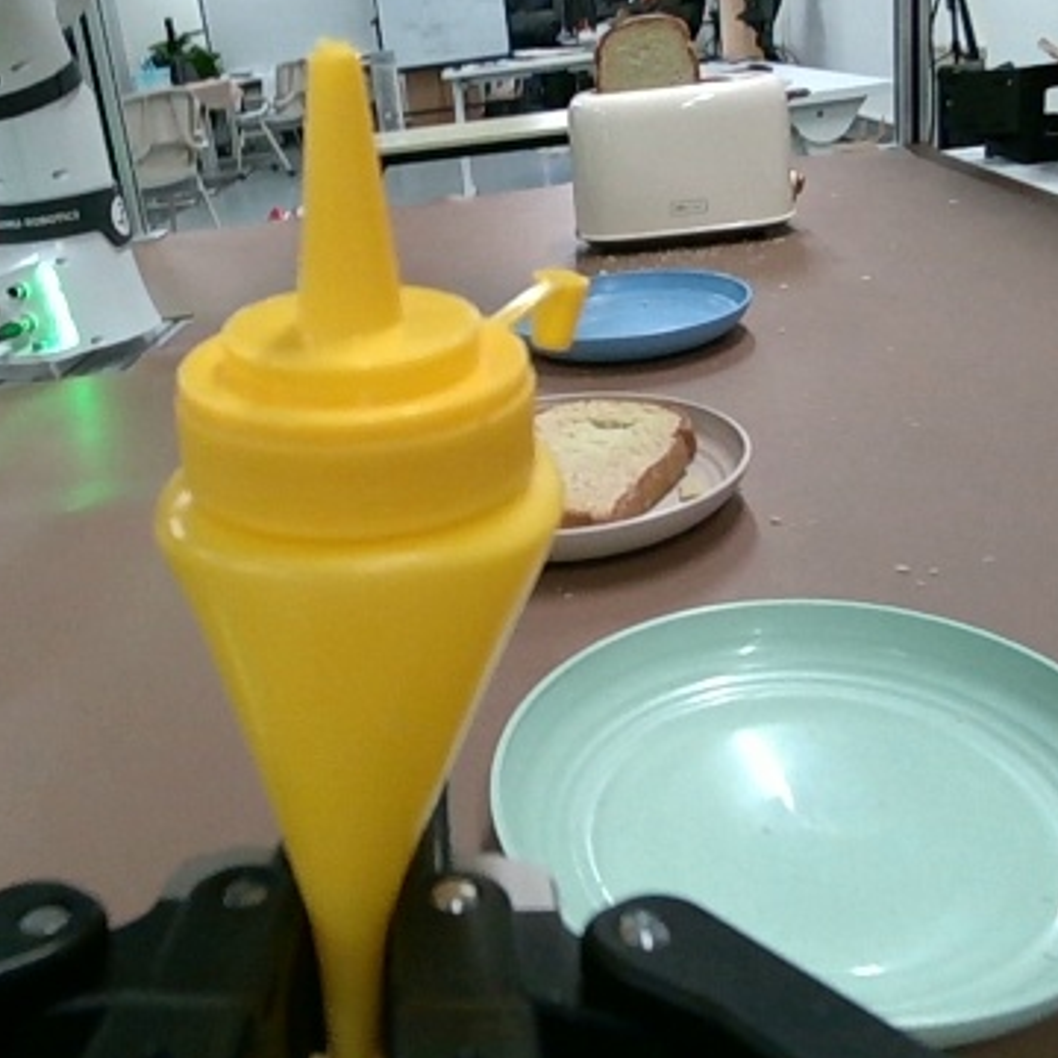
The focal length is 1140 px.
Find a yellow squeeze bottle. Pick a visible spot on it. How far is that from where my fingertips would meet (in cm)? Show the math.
Where the fingertips would meet: at (388, 812), depth ≈ 16.4 cm
Yellow squeeze bottle: at (360, 504), depth ≈ 10.3 cm
Forward = object depth - fingertip depth = 10.3 - 16.4 = -6.1 cm
Right of the fingertips ≈ 0.2 cm
Down from the fingertips ≈ -5.0 cm
Total distance = √(forward² + right² + down²) = √((-6.1)² + 0.2² + (-5.0)²) = 7.9 cm
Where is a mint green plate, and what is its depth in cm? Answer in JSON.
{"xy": [883, 789], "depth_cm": 36.4}
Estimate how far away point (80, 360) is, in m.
1.043
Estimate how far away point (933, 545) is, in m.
0.526
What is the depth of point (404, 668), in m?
0.109
